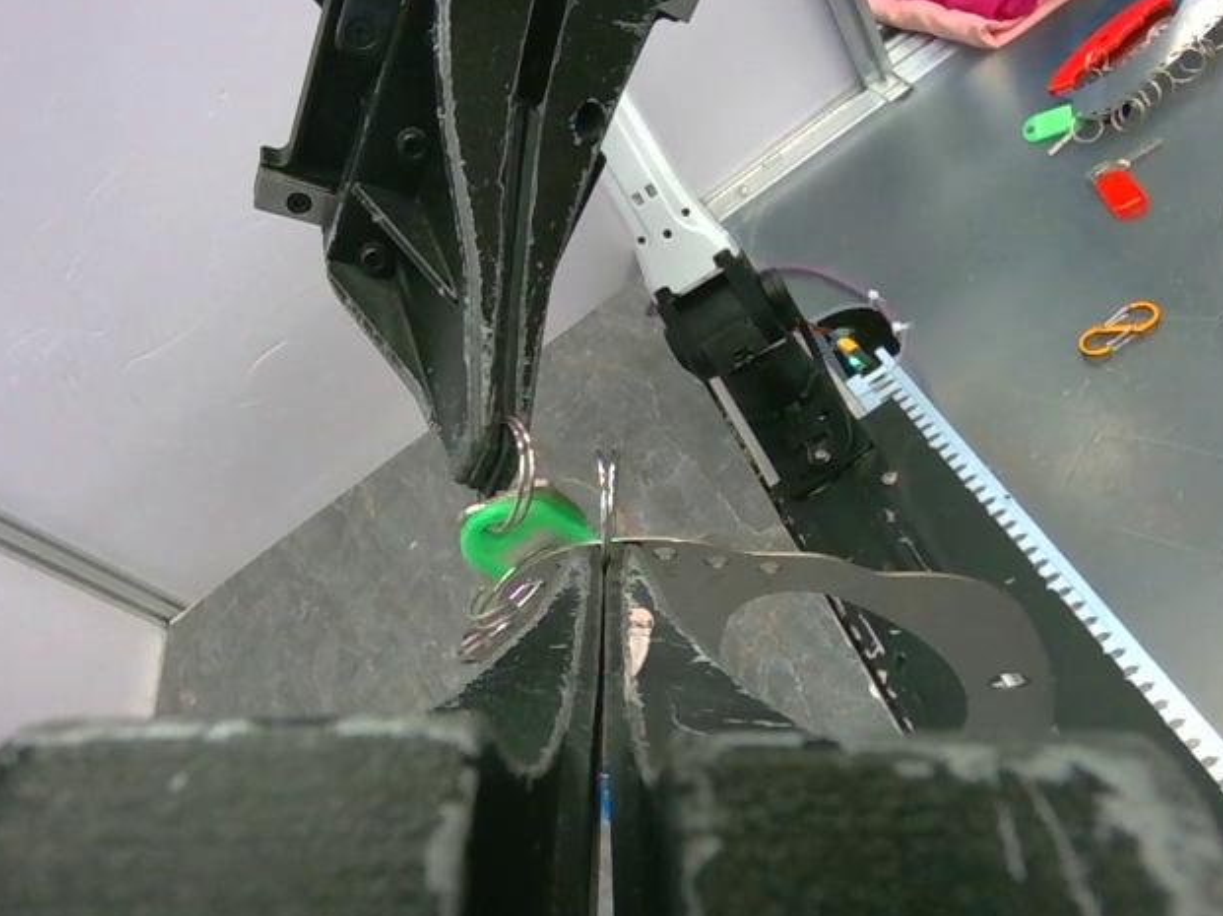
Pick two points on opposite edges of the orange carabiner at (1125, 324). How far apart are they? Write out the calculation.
Actual size ≈ 5.3 cm
Edges: (1083, 351), (1155, 306)
Size in pixels = √((1155 − 1083)² + (351 − 306)²) = 85 px
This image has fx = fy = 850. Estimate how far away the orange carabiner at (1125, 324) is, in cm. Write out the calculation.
Distance = focal length × actual size ÷ size in pixels = 850 × 5.3 ÷ 85 = 53.0 cm
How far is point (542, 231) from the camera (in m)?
0.177
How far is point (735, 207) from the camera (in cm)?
86.1
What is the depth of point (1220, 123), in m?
0.598
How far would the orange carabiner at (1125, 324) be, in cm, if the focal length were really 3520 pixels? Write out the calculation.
Distance = focal length × actual size ÷ size in pixels = 3520 × 5.3 ÷ 85 = 219.5 cm
